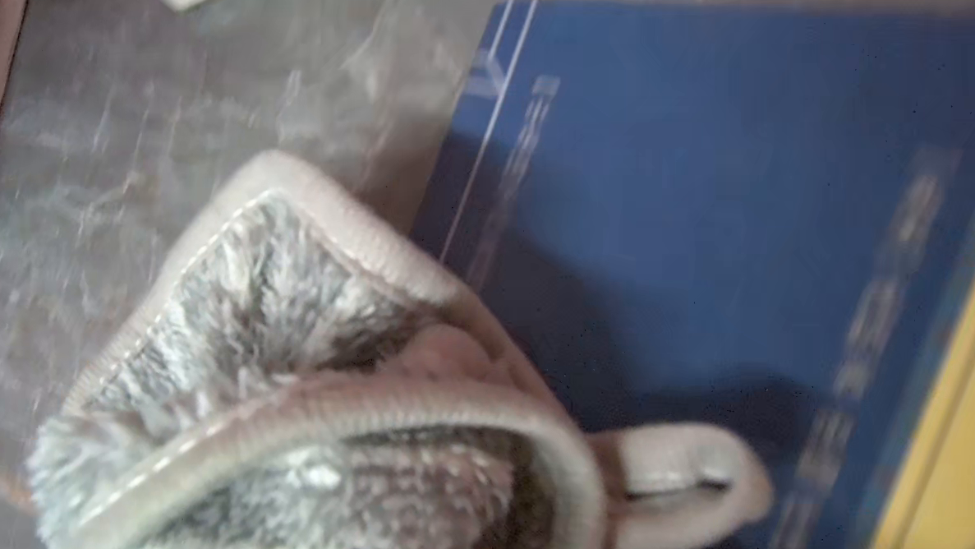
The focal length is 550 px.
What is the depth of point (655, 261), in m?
0.10
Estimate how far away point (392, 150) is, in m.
0.13
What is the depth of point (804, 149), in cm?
8.7
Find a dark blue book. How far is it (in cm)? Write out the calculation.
Location: (718, 196)
Edges: (486, 31), (946, 347)
Apparent size = √((946 − 486)² + (347 − 31)²) = 558 px
True size ≈ 9.4 cm
Depth = focal length × true size / apparent size = 550 × 9.4 / 558 = 9.3 cm
